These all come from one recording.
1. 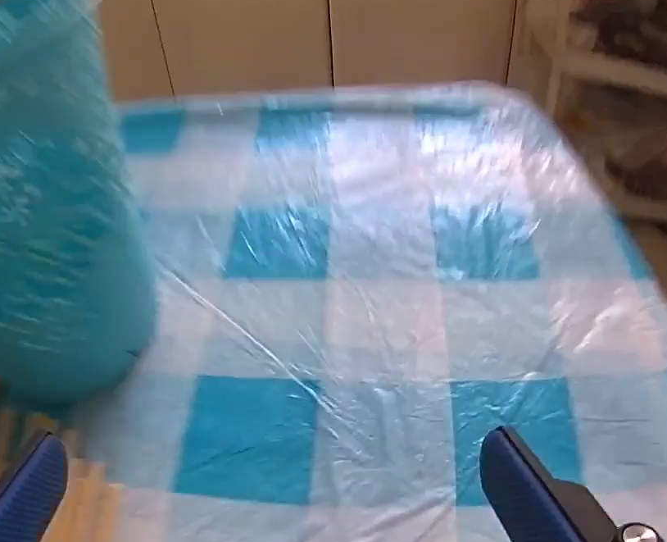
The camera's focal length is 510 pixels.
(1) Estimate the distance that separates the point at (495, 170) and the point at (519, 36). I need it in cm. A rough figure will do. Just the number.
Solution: 73
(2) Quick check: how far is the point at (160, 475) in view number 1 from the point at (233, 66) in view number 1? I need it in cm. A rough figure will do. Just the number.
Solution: 100
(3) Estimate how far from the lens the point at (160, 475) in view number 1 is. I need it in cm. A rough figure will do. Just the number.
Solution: 18
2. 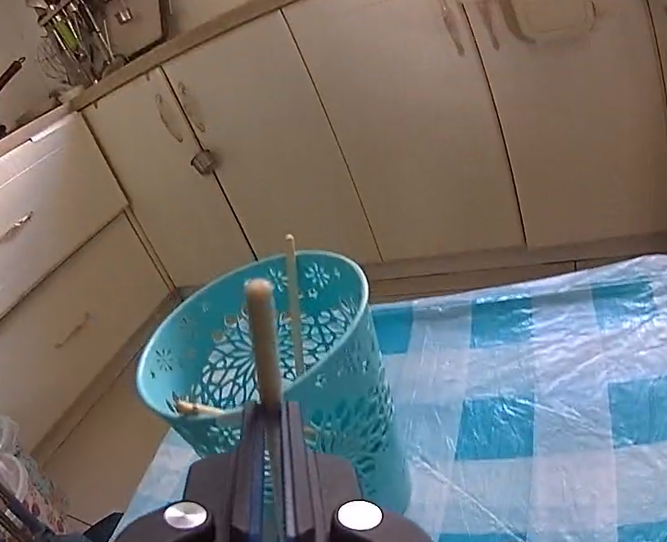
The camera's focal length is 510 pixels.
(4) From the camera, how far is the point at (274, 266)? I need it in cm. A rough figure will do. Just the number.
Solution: 31
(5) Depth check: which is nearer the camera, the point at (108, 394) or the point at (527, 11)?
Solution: point at (527, 11)
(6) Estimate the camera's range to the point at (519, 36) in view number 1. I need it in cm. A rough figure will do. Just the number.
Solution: 86
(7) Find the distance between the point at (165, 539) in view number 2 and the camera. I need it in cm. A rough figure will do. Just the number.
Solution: 7
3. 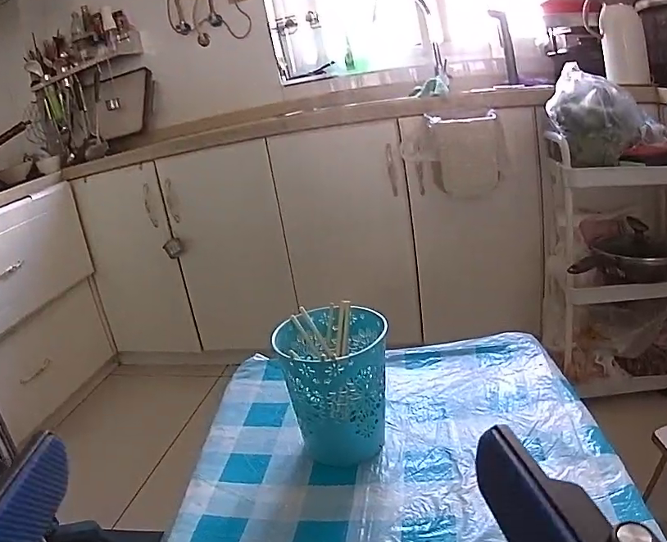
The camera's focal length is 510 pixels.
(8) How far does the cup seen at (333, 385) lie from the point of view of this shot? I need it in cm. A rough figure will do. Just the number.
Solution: 51
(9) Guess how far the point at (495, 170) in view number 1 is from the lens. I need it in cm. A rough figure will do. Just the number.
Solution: 30
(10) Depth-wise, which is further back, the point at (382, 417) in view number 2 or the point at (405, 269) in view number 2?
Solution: point at (405, 269) in view number 2
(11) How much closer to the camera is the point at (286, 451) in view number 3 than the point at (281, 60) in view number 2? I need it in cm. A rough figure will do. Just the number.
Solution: 45
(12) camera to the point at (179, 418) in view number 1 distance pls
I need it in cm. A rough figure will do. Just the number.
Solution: 20
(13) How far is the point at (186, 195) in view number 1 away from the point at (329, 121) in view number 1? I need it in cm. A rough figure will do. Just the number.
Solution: 11
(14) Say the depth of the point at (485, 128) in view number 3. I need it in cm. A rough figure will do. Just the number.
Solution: 111
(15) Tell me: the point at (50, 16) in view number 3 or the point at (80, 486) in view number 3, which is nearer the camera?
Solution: point at (80, 486) in view number 3
